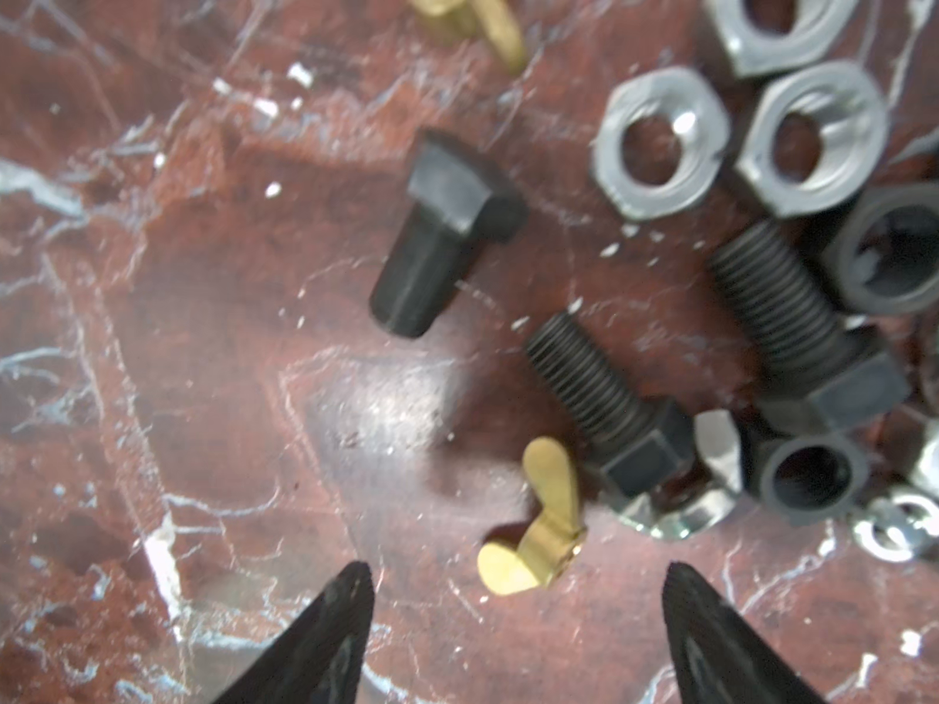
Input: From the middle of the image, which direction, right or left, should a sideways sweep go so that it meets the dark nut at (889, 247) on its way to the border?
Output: right
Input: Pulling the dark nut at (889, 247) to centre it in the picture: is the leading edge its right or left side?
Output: left
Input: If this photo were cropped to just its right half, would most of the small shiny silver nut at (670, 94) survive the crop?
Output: yes
